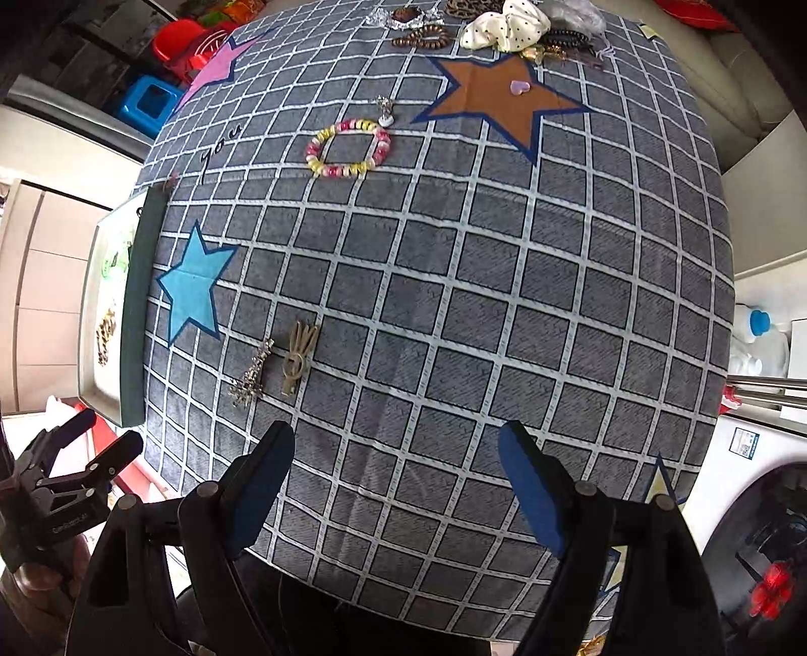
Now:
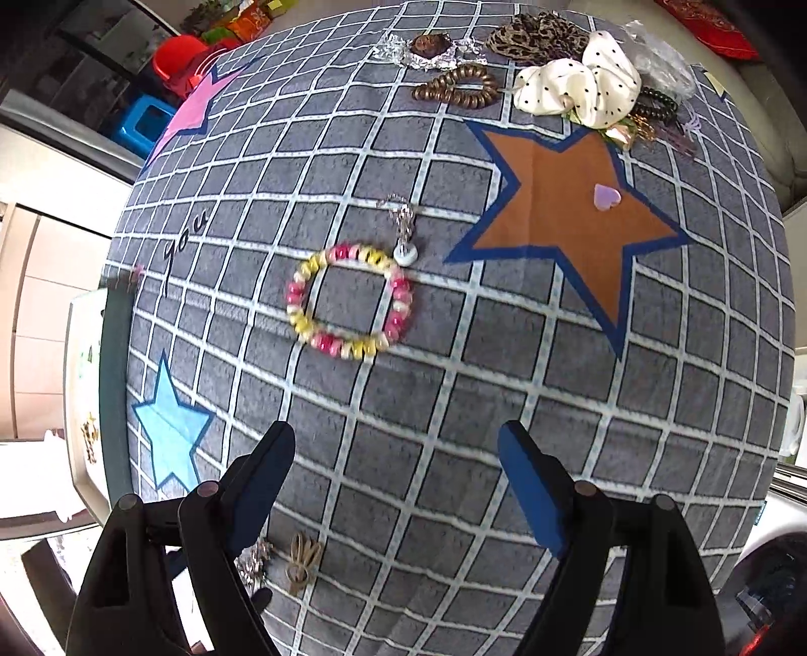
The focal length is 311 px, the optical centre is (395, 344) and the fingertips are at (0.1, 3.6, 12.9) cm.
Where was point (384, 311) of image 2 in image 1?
[372, 150]
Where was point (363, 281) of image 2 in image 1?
[358, 139]
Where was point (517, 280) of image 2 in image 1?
[457, 127]
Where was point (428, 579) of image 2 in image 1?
[409, 340]
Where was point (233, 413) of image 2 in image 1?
[256, 238]
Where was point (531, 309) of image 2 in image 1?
[467, 141]
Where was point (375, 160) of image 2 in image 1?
[367, 80]
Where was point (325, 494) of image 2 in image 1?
[324, 274]
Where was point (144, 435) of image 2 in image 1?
[165, 298]
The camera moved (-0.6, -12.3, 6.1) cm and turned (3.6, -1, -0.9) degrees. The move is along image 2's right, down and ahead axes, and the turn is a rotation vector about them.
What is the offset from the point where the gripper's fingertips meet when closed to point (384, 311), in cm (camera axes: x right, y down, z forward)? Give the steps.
Same point in image 1: (372, 150)
Lens distortion: too large to triangulate
Estimated depth ≈ 16.0 cm
Right of the camera = (x − centre x) × depth ÷ focal length = (384 − 395) × 16.0 ÷ 311 = -0.6 cm
Down from the camera = (y − centre y) × depth ÷ focal length = (311 − 344) × 16.0 ÷ 311 = -1.7 cm
Offset = (right, down, depth) − fingertips = (-0.6, -1.7, 16.0) − (0.1, 3.6, 12.9) = (-0.7, -5.3, 3.1) cm
Between the fingers? no
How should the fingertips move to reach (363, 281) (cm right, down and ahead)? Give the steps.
Same point in image 1: (358, 139)
Lens distortion: too large to triangulate
Estimated depth ≈ 16.5 cm
Right of the camera = (x − centre x) × depth ÷ focal length = (363 − 395) × 16.5 ÷ 311 = -1.7 cm
Down from the camera = (y − centre y) × depth ÷ focal length = (281 − 344) × 16.5 ÷ 311 = -3.3 cm
Offset = (right, down, depth) − fingertips = (-1.7, -3.3, 16.5) − (0.1, 3.6, 12.9) = (-1.8, -6.9, 3.6) cm
Between the fingers? no
